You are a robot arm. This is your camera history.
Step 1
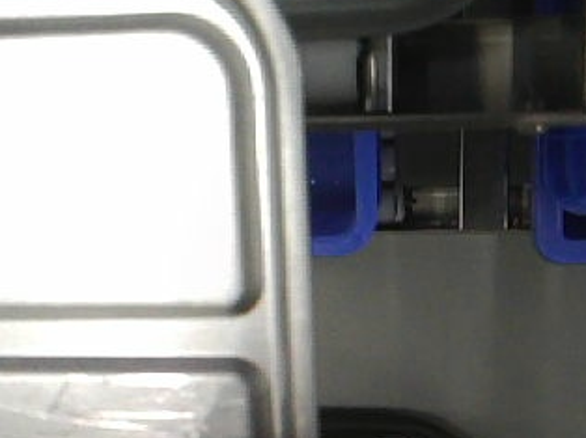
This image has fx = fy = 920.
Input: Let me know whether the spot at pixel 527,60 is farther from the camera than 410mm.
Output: No
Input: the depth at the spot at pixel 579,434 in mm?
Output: Roughly 991mm
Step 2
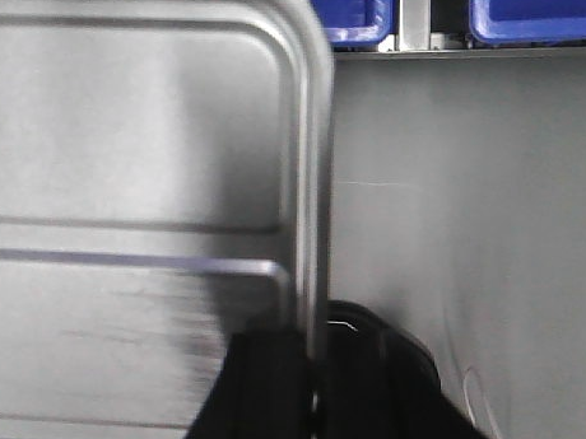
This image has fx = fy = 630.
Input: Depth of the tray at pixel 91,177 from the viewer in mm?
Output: Roughly 130mm
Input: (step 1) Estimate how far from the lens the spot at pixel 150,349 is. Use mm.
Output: Roughly 128mm
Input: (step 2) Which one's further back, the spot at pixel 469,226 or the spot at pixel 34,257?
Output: The spot at pixel 469,226
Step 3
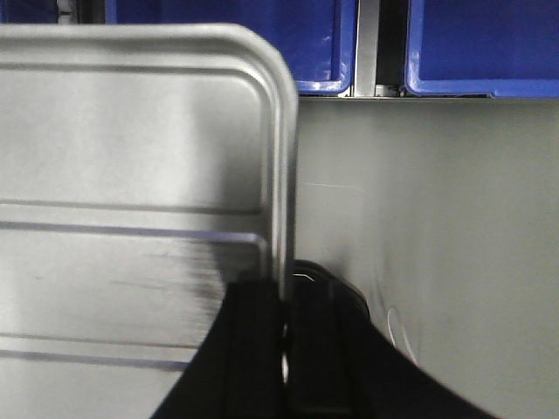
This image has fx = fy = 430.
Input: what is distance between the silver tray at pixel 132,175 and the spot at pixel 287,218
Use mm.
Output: Roughly 47mm
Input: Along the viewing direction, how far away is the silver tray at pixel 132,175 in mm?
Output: Roughly 126mm
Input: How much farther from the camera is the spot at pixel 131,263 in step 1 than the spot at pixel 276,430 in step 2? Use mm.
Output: 44mm
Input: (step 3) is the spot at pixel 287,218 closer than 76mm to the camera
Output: No
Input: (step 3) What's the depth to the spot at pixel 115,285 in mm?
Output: Roughly 134mm
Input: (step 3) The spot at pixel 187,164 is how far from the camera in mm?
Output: Roughly 124mm
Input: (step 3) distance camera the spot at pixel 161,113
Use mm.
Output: Roughly 122mm
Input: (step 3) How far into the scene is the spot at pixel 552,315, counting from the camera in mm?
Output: Roughly 932mm
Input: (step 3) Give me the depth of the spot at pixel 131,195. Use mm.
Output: Roughly 127mm
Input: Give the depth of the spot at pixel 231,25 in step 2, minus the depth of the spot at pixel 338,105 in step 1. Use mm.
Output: -141mm
